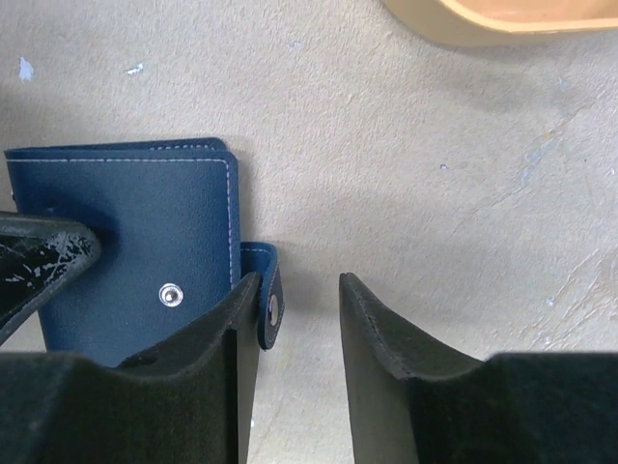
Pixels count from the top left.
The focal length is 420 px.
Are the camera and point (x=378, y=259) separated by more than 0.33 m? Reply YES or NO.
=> NO
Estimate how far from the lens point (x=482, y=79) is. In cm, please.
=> 15.4 cm
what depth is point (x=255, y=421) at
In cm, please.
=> 18.9 cm
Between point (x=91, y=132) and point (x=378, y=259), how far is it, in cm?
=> 11.8 cm
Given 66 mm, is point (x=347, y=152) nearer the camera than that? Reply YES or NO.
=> NO
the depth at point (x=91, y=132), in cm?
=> 14.9 cm
